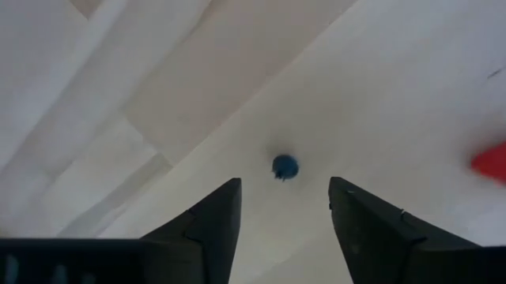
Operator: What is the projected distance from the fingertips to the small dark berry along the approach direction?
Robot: The remaining forward travel before the fingers are even with the small dark berry is 36 mm.
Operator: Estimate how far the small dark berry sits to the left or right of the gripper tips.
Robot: Measured left/right from the fingertips, the small dark berry sits 7 mm to the right.
